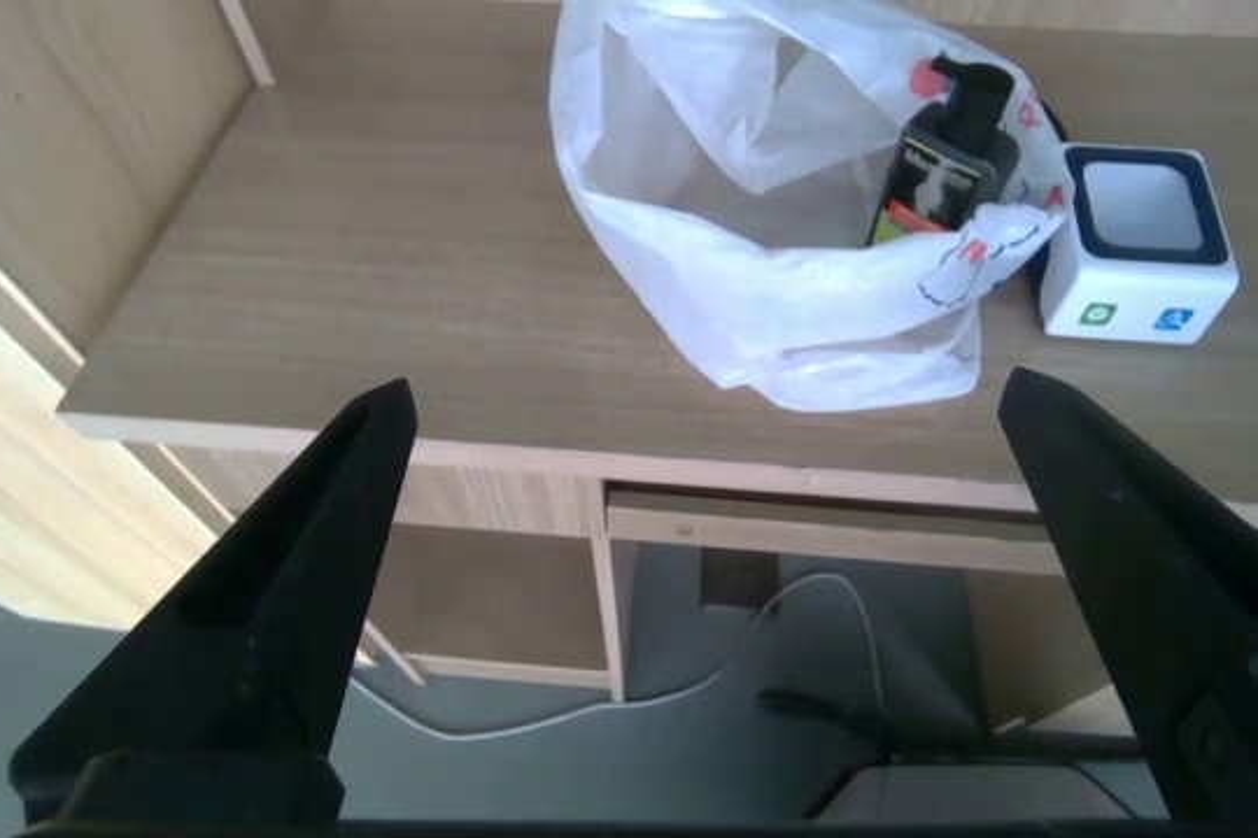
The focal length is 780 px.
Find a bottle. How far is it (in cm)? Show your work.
Position in the image: (956, 152)
Endpoints: (900, 144), (1007, 179)
Size in pixels = √((1007 - 900)² + (179 - 144)²) = 113 px
True size ≈ 6.2 cm
Distance from the camera = focal length × true size / size in pixels = 780 × 6.2 / 113 = 42.8 cm
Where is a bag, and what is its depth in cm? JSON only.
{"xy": [734, 103], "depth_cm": 51.7}
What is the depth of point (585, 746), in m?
1.01
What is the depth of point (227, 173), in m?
0.56
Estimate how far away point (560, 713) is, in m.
1.03
